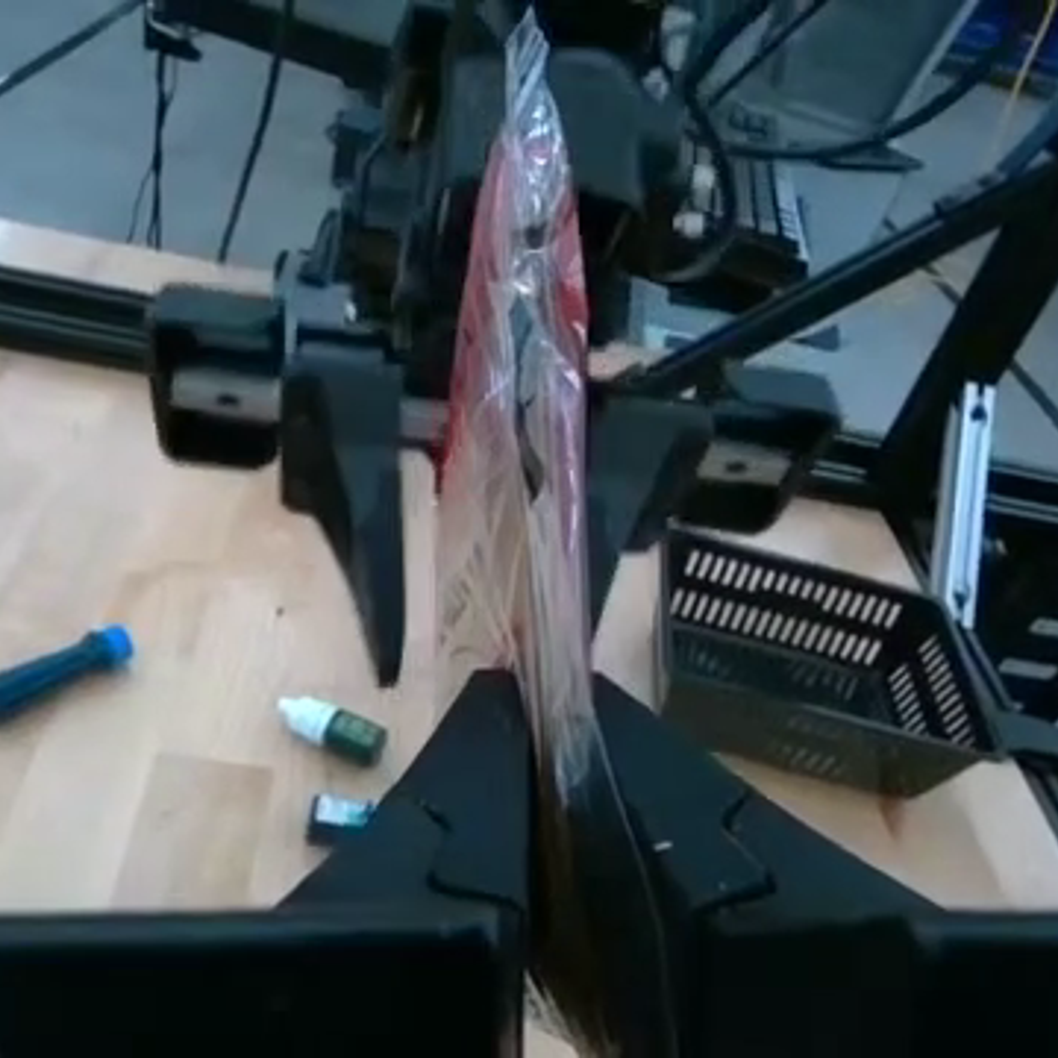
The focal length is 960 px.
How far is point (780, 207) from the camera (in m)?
0.81
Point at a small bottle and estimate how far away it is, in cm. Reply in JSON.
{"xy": [336, 730], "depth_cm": 40.2}
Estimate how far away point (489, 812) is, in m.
0.07
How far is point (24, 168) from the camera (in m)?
2.83
